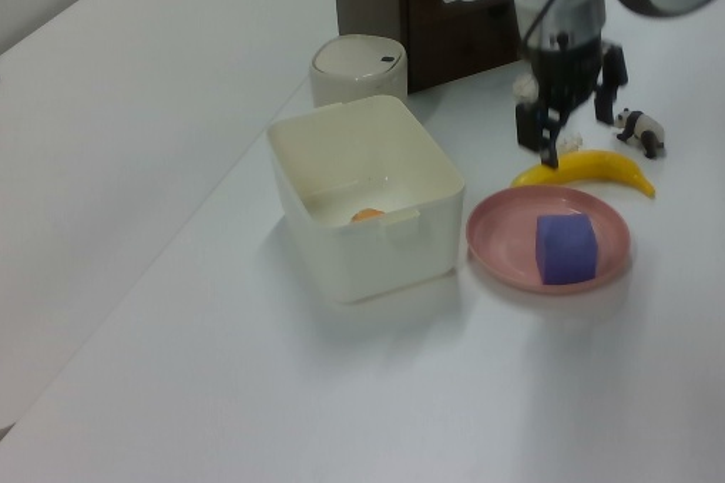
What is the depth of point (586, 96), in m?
0.952
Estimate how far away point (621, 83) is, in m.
0.981
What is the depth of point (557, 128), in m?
0.937
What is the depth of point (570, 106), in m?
0.929
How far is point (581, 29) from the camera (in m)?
0.847
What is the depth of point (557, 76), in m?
0.894
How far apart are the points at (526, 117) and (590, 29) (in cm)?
11.8
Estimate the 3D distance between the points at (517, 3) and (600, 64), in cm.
11.7
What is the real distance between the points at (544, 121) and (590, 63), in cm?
9.0
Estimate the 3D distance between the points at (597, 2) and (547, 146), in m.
0.174
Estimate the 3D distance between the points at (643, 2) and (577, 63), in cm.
14.9
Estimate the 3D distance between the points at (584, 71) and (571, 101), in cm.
4.6
